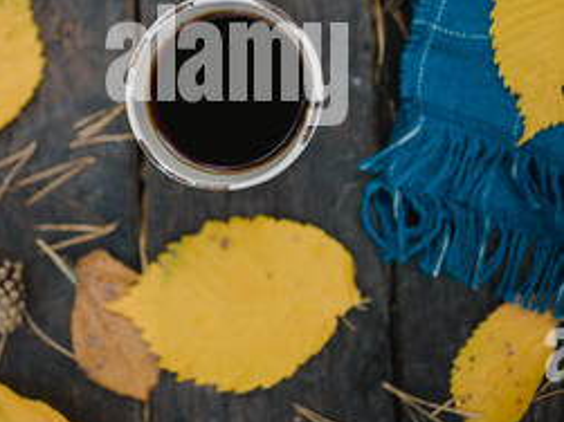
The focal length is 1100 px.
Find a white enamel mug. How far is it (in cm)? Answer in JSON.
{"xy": [205, 7], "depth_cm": 45.3}
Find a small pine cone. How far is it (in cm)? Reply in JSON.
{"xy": [3, 297], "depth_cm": 48.1}
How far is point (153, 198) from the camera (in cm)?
49.1
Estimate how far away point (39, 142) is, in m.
0.492
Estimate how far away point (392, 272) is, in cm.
49.3
